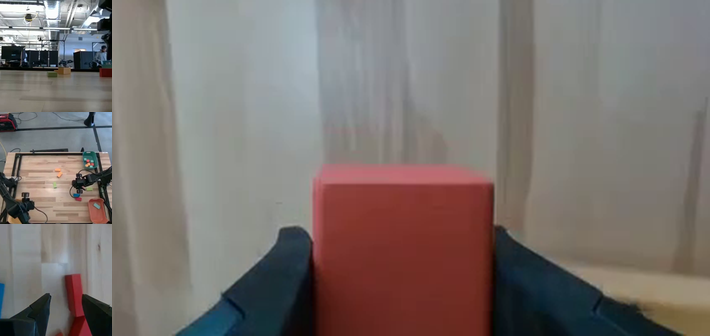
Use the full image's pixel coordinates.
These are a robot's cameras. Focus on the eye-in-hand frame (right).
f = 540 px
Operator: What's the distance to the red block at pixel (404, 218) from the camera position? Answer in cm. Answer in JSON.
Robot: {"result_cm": 8.6}
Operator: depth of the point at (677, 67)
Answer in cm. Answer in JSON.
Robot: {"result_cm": 25.6}
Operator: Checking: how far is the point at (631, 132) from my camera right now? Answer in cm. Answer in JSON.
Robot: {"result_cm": 26.6}
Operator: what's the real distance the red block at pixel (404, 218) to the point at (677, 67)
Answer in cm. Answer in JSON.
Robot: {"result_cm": 21.4}
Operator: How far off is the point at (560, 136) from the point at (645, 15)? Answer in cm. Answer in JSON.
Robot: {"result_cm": 6.4}
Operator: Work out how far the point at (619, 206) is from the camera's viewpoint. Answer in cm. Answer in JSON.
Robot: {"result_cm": 27.5}
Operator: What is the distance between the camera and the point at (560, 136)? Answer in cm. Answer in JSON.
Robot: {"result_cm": 27.2}
